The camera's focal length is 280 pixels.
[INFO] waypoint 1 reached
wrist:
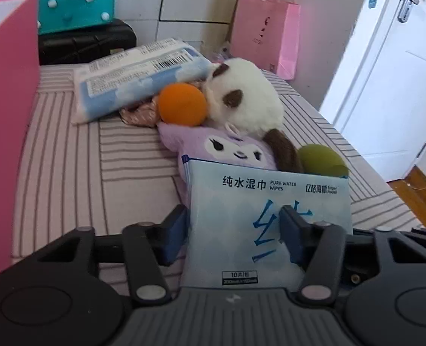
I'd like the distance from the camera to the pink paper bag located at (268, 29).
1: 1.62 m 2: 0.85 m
2
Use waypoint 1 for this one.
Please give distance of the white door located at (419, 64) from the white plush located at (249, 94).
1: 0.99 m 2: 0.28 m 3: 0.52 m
1
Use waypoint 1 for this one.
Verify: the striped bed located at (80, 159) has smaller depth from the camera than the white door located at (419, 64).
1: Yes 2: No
1
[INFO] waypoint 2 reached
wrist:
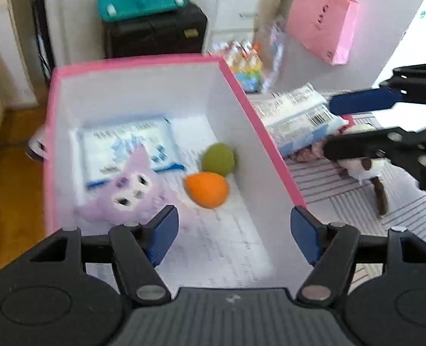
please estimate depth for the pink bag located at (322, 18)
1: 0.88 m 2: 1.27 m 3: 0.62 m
1
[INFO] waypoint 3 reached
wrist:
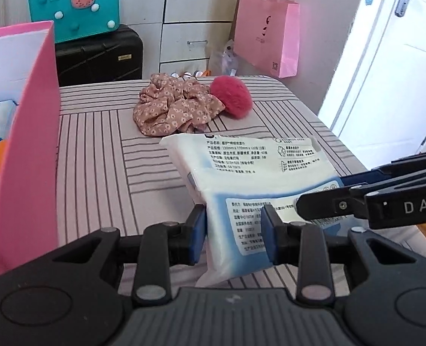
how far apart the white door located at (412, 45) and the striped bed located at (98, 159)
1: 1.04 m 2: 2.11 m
1
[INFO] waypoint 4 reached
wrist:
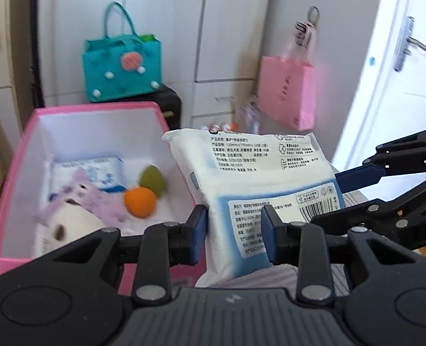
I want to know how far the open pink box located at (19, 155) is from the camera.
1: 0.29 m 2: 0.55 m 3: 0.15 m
1
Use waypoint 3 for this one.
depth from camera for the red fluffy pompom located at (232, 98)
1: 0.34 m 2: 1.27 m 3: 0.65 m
1
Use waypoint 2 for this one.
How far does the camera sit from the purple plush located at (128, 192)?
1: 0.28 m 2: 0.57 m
1
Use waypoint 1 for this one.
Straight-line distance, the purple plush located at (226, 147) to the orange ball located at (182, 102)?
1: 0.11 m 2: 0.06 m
2
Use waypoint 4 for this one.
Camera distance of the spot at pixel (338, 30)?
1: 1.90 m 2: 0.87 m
2
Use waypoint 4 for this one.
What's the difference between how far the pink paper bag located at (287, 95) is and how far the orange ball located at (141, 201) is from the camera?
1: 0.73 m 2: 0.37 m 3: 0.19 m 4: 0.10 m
1
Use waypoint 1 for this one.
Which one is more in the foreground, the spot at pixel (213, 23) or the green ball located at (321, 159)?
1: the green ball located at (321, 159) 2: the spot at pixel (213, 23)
1
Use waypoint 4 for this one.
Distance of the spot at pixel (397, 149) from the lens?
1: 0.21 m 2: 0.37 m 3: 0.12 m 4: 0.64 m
1
